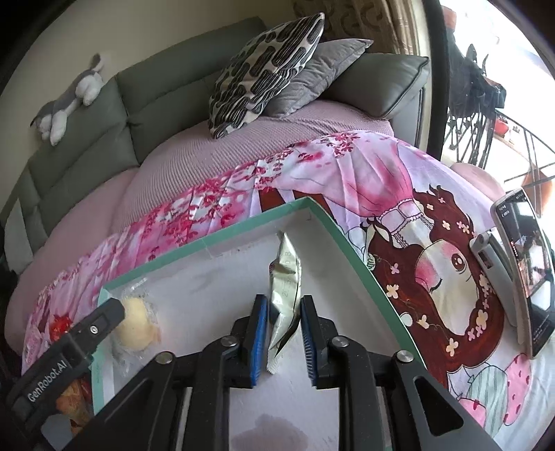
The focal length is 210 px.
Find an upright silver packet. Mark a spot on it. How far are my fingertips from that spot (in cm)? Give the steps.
Where the fingertips would meet: pixel (283, 303), depth: about 12.9 cm
Upright silver packet: pixel (285, 277), depth: about 12.3 cm
Forward = object depth - fingertip depth = 12.3 - 12.9 = -0.6 cm
Right of the fingertips: about 0.2 cm
Down from the fingertips: about -1.7 cm
Distance = sqrt(forward^2 + right^2 + down^2) = sqrt((-0.6)^2 + 0.2^2 + (-1.7)^2) = 1.8 cm
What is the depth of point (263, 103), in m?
0.44
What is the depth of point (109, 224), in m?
0.45
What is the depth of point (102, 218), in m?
0.46
